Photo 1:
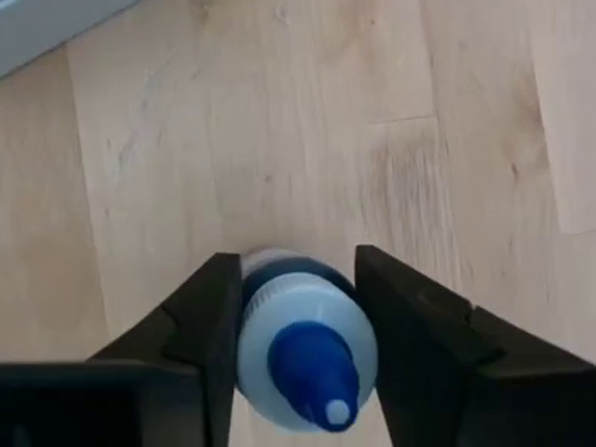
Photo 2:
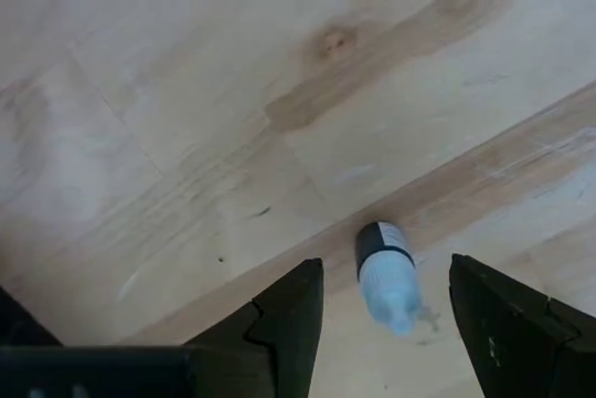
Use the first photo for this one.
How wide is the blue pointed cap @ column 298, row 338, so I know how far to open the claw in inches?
0.7 in
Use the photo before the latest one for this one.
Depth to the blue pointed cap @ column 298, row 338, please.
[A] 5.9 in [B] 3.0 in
B
